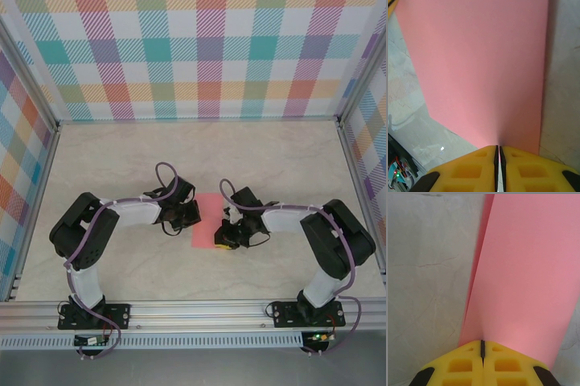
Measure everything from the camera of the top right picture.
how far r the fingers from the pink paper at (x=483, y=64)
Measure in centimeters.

5.1 cm.

